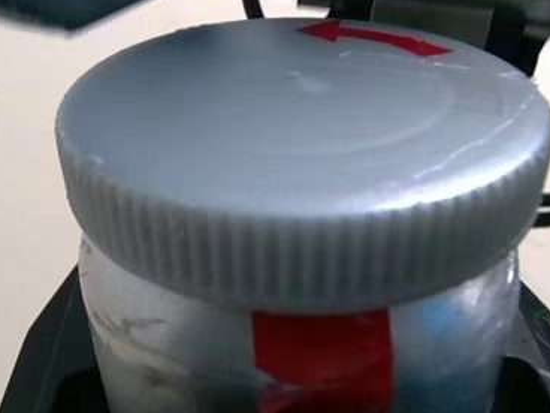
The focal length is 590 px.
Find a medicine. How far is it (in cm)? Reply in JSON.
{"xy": [307, 195], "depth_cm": 5.6}
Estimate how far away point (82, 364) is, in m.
0.085
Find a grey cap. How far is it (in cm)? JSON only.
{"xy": [286, 165], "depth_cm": 6.0}
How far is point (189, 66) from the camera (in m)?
0.084
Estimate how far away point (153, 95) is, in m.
0.076
